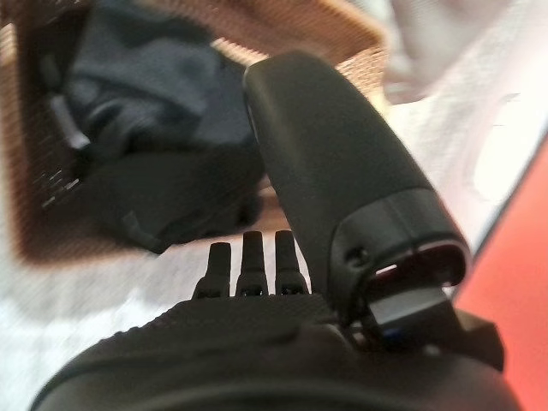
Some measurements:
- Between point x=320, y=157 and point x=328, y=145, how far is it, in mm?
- Looks like 4 millimetres.
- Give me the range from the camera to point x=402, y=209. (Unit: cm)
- That's 5.3 centimetres.
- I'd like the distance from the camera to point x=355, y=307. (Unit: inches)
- About 2.2 inches from the camera.
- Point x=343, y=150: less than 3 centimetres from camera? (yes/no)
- no
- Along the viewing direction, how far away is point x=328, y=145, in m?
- Maybe 0.064 metres.
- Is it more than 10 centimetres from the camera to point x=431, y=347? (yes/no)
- no
